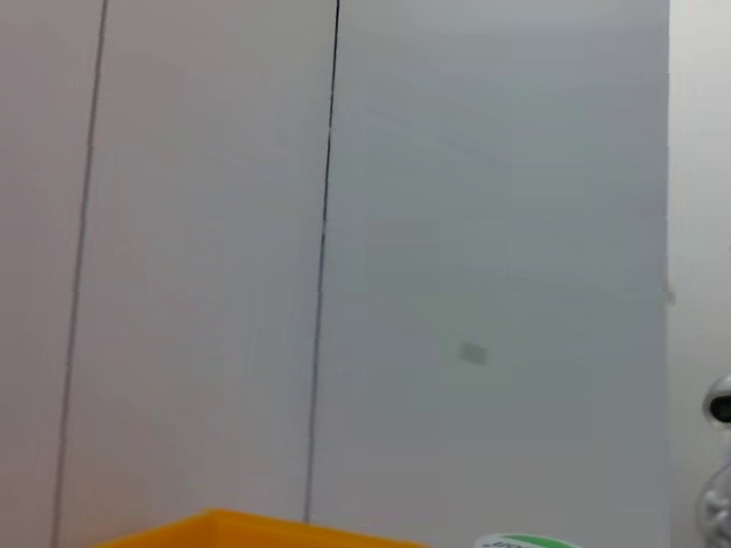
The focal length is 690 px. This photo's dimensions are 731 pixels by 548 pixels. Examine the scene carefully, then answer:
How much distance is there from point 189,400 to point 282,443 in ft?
0.647

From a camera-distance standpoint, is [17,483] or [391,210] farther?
[391,210]

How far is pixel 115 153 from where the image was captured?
1.766 ft

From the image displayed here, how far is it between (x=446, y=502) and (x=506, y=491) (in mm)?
70

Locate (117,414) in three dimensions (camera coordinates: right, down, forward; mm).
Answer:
(-187, 107, 544)

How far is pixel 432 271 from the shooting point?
32.58 inches

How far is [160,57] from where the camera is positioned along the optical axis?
1.911 ft

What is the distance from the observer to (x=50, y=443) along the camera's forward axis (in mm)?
490

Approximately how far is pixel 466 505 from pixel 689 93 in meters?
1.861

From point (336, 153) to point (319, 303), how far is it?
18.9 centimetres

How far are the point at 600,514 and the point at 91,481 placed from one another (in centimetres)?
51.1

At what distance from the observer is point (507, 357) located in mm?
790

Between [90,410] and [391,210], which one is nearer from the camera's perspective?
[90,410]

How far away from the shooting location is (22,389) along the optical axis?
18.45 inches

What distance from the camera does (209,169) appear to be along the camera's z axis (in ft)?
2.124

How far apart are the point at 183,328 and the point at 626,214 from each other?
48.7 centimetres

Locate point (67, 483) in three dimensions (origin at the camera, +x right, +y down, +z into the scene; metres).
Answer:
(-0.207, 0.148, 0.502)

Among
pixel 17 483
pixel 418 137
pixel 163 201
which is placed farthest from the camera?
pixel 418 137

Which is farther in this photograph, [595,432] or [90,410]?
[595,432]

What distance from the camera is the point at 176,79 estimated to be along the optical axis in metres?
0.602

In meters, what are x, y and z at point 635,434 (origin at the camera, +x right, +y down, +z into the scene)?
(0.292, 0.166, 0.739)

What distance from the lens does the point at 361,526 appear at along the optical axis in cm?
81.7

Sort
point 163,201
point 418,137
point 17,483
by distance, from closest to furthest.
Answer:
point 17,483
point 163,201
point 418,137
